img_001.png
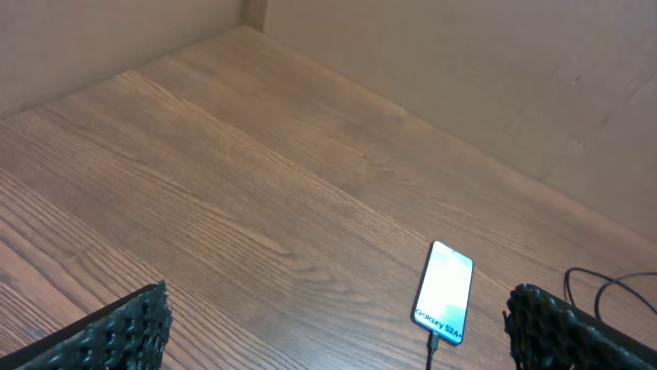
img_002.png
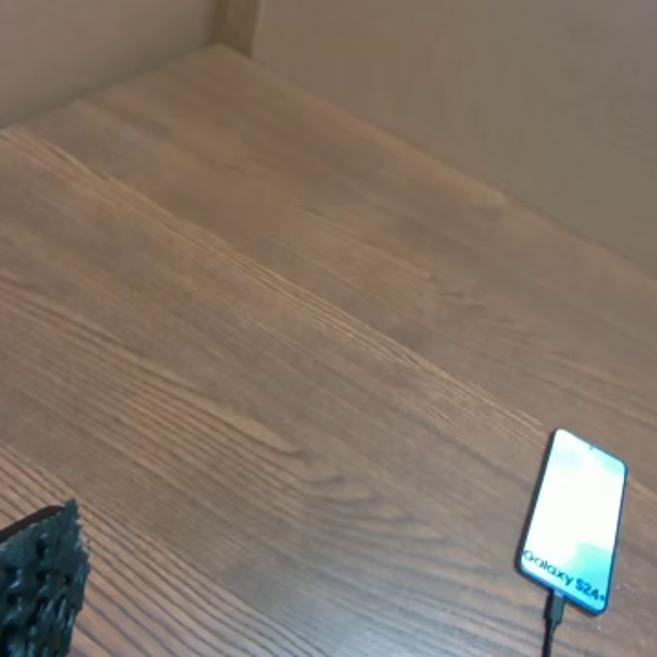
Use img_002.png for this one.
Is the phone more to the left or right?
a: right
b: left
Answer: a: right
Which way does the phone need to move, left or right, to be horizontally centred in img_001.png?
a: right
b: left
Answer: b: left
